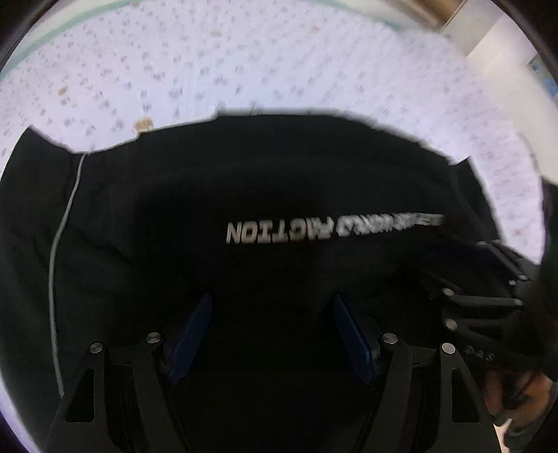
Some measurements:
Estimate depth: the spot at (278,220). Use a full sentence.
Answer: Looking through the camera, the spot at (278,220) is about 13.3 centimeters away.
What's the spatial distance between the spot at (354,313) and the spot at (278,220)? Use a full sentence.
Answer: The spot at (354,313) and the spot at (278,220) are 7.0 centimeters apart.
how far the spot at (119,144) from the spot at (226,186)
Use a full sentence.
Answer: The spot at (119,144) and the spot at (226,186) sit about 12.5 centimeters from each other.
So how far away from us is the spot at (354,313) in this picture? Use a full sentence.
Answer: The spot at (354,313) appears at a camera distance of 9.7 centimeters.
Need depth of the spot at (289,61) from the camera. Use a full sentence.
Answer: The picture puts the spot at (289,61) at a depth of 23.0 centimeters.
